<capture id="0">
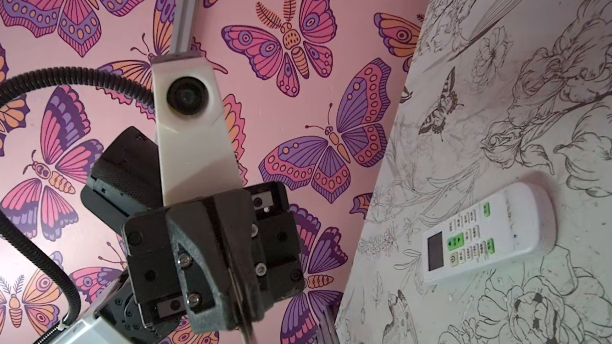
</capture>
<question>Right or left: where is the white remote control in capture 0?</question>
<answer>right</answer>
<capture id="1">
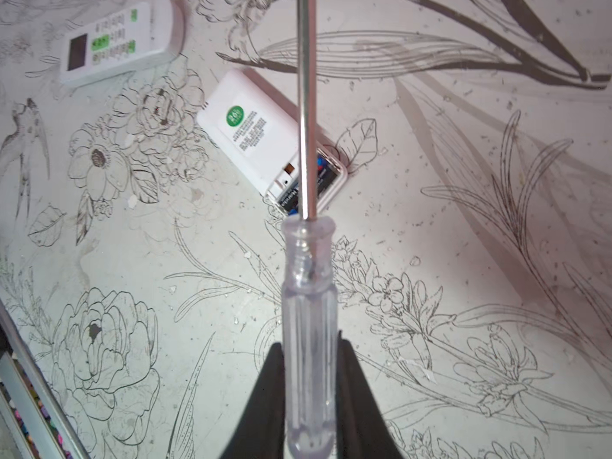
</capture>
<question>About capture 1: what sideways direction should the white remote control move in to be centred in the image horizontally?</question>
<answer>right</answer>
